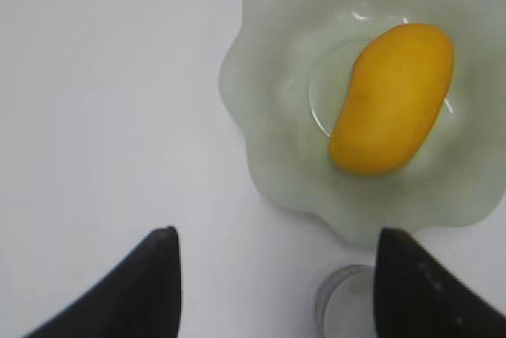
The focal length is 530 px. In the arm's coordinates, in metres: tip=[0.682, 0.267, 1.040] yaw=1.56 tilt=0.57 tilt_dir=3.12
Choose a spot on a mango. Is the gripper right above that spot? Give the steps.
Mango: at (400, 79)
Going straight down, the gripper lands at: (266, 249)
Offset right in the image ≈ 0.084 m
Offset up in the image ≈ 0.109 m
Image right, in the arm's axes = (cos(yaw), sin(yaw)) = (cos(1.56), sin(1.56)) = (0.011, 1.000)
Image up, in the arm's axes = (-sin(yaw), cos(yaw)) = (-1.000, 0.011)
Move = offset right · image right + offset up · image up = 0.084 · (0.011, 1.000) + 0.109 · (-1.000, 0.011) = (-0.108, 0.085) m
New position = tip + move = (0.682, 0.267) + (-0.108, 0.085) = (0.574, 0.352) m
Length of the move = √((-0.108)² + 0.085²) = 0.137 m
Lined up (within 0.02 m)? 0.137 ≥ 0.02, so no
